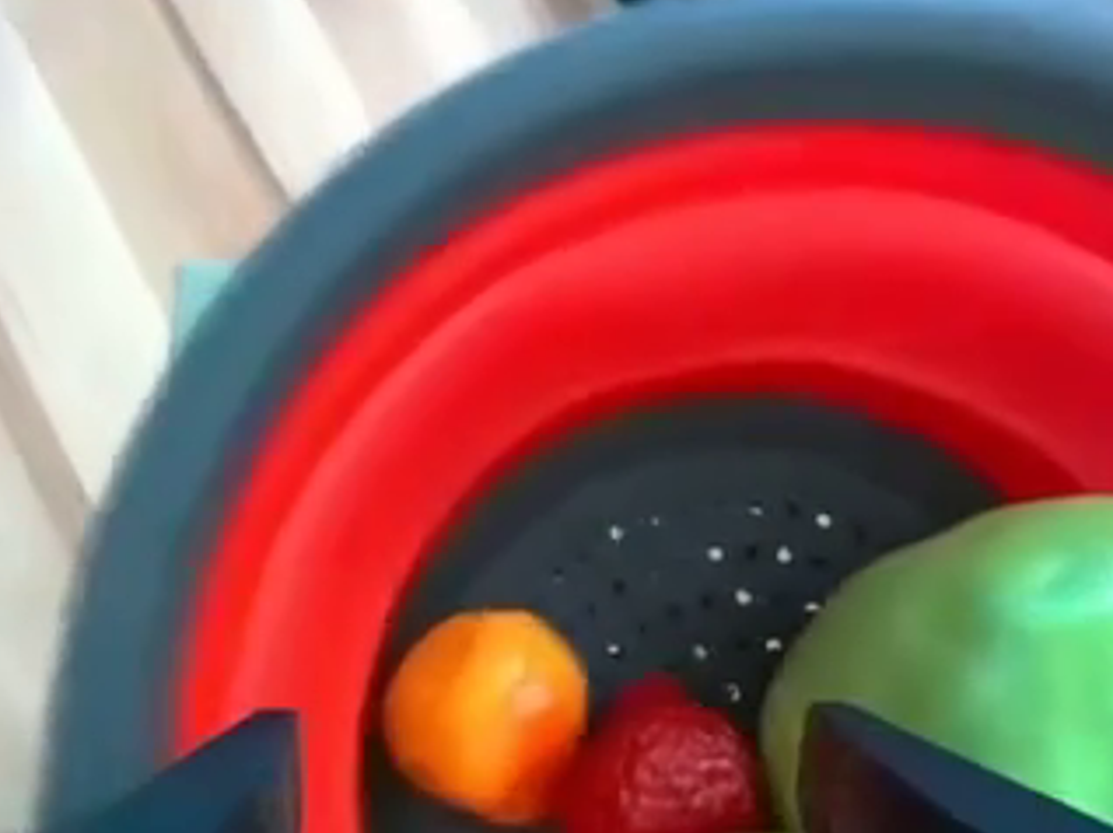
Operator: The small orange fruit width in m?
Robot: 0.030 metres.
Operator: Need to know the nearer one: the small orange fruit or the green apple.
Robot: The green apple.
